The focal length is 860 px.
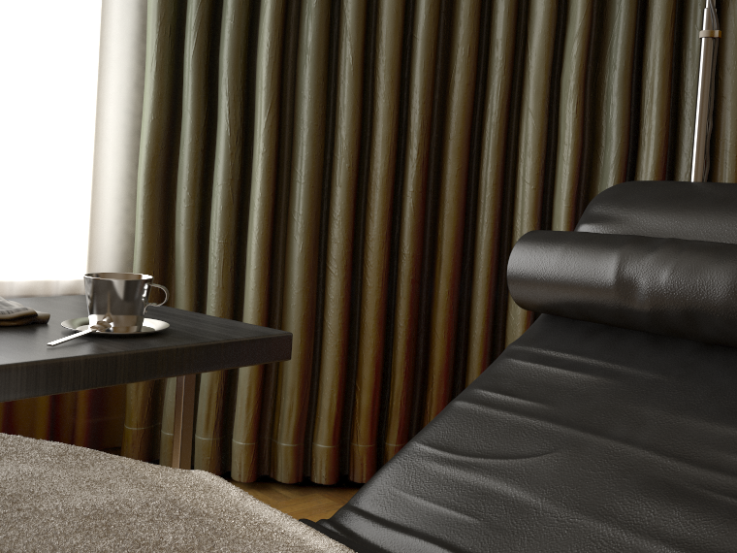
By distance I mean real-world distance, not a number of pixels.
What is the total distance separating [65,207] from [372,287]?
79cm

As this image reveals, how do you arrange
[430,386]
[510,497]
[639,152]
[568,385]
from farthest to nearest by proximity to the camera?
[430,386] > [639,152] > [568,385] > [510,497]

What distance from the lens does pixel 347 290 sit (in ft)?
7.01

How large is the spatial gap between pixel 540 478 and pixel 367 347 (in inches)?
44.4

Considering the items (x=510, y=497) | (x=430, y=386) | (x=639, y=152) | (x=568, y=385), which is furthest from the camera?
(x=430, y=386)

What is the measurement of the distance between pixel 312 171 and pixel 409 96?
0.31 metres

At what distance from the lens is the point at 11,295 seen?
2075mm

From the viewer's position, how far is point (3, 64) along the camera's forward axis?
2021 millimetres

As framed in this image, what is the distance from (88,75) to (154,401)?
0.85m

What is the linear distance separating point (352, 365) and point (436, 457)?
1.08m

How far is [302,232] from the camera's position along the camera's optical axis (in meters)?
2.11

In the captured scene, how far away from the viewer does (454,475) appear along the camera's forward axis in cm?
112

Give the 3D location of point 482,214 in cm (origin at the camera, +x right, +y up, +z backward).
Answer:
(29, 16, -217)

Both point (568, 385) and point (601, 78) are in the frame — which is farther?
point (601, 78)

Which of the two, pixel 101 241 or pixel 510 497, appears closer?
pixel 510 497

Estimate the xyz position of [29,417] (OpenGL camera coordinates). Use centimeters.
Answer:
(-83, -34, -217)

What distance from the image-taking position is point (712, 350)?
115 centimetres

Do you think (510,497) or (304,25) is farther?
(304,25)

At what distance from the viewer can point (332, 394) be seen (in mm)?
2149

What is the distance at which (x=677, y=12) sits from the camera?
82.5 inches

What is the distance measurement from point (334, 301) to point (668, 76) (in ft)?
3.25

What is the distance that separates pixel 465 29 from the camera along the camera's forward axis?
6.90ft

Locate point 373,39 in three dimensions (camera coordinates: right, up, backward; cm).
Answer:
(1, 61, -216)
